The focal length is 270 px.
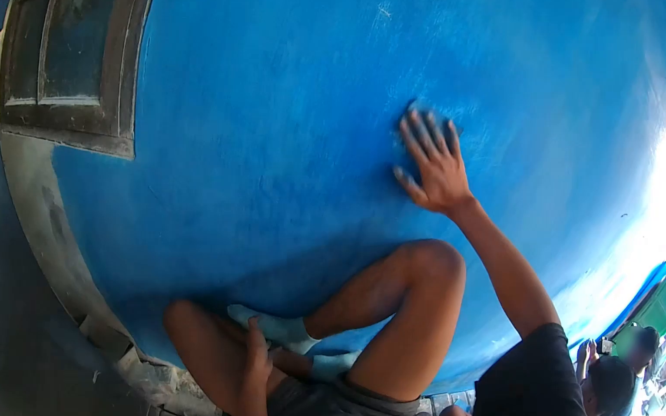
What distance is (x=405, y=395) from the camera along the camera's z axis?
0.41 metres

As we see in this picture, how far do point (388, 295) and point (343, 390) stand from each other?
21.6 cm

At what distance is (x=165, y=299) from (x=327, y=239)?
18.26 inches

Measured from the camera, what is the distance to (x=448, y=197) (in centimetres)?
39.3

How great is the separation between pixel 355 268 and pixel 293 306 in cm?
17.4

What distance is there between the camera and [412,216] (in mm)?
467

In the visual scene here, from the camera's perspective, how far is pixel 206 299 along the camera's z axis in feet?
1.81

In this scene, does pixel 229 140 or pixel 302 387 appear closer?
pixel 229 140

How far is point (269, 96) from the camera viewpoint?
1.183 ft

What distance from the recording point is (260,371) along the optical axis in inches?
16.39

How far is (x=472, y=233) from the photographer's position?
374 mm

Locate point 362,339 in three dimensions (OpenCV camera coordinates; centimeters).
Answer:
(7.6, 35.1, 64.8)

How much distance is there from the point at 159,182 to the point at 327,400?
52.1 centimetres

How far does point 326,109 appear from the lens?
1.222 ft

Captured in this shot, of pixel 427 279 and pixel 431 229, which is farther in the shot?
pixel 431 229

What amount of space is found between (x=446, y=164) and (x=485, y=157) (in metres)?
0.09

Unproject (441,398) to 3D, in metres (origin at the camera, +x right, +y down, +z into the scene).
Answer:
(0.510, 0.906, 0.956)

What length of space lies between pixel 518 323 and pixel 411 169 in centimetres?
29.7

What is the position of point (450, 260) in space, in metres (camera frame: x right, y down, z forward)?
(0.197, 0.087, 0.411)

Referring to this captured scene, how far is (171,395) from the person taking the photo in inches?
28.46
